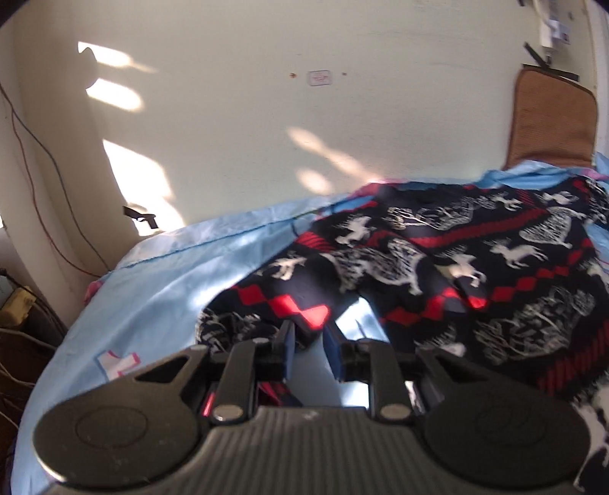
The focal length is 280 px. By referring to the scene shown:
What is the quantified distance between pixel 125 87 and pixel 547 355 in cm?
61.9

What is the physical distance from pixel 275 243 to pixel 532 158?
1.728ft

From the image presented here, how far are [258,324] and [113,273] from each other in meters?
0.33

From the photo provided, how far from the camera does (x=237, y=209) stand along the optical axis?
472mm

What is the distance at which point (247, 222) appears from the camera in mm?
439

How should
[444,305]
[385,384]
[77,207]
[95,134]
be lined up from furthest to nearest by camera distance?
[77,207]
[95,134]
[444,305]
[385,384]

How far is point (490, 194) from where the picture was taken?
14.64 inches

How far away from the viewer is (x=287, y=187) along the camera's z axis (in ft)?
1.50

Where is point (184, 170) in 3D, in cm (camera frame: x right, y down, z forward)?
(-21.0, -15.4, 42.2)

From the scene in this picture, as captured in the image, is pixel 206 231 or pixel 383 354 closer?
pixel 383 354

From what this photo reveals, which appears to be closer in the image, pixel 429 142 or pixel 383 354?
pixel 383 354

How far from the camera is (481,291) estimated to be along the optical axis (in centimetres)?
23.2

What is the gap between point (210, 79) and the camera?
34.2 centimetres

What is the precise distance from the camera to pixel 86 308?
0.33 m

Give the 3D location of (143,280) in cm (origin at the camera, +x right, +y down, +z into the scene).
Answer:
(-24.6, 2.5, 36.5)

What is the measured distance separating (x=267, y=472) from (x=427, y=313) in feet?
0.69

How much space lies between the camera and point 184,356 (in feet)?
0.28

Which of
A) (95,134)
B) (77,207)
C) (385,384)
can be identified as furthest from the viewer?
(77,207)

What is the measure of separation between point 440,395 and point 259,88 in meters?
0.43

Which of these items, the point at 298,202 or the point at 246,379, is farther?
the point at 298,202

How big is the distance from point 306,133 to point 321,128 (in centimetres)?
2.3

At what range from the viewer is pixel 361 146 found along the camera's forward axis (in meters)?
0.42

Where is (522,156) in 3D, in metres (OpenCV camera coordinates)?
(0.414, -0.209, 0.411)
